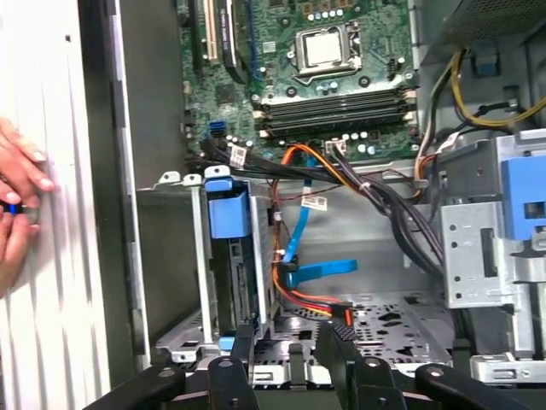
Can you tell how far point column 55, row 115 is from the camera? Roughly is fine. Roughly 17 in.
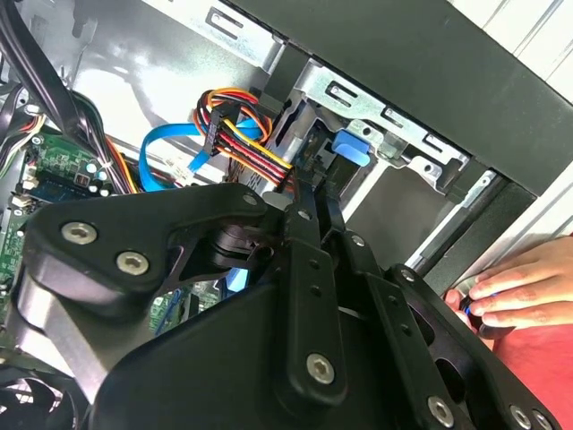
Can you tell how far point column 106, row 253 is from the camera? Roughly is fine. Roughly 3 in.
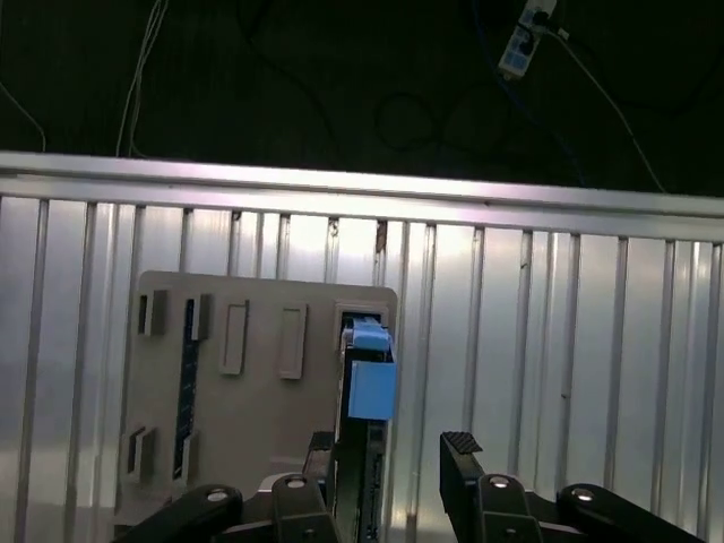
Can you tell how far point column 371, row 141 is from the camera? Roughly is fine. Roughly 47 in.
